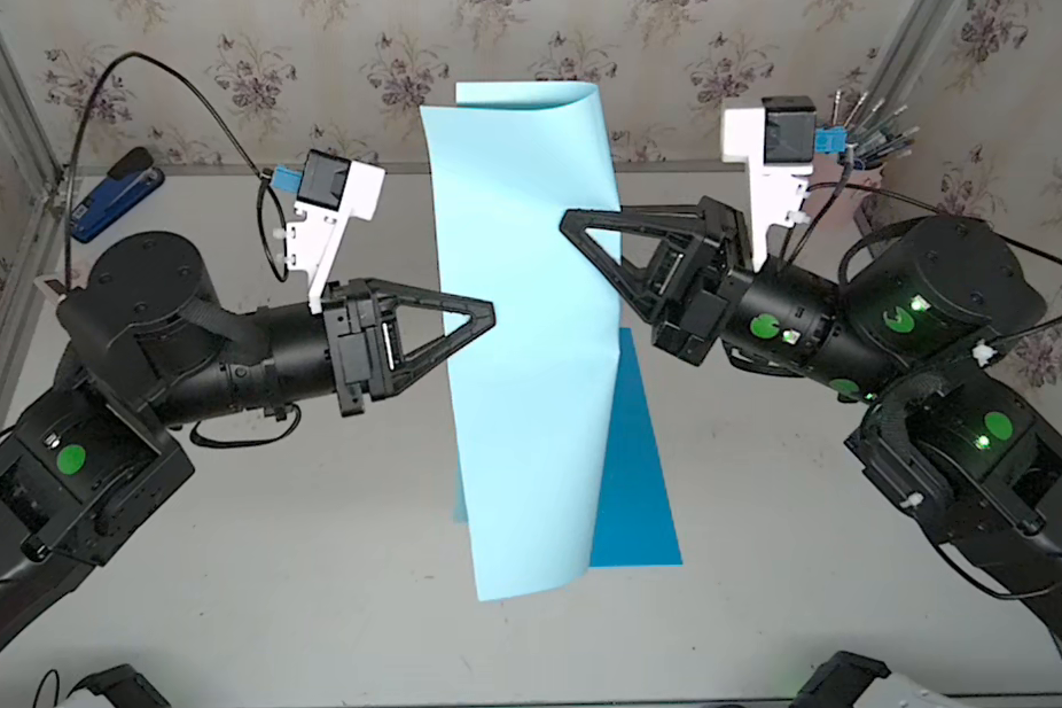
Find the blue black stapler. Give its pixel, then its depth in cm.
(134, 178), 116.9 cm
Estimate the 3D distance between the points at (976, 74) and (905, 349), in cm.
76.7
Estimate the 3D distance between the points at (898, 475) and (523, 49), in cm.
80.0
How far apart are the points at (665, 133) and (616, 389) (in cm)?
80.0
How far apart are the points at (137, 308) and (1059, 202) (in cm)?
95.0
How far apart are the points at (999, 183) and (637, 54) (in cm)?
45.9
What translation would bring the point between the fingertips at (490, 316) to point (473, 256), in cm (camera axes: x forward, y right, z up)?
-0.7, -1.1, 3.6
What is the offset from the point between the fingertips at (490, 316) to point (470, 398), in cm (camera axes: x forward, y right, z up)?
-0.2, -1.2, -5.0
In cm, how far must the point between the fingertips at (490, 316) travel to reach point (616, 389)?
9.2
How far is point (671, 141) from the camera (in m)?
1.257
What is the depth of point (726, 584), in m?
0.856
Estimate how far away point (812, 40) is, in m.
1.117
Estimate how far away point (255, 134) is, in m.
1.220
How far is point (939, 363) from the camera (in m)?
0.421
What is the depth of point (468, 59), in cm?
113.6
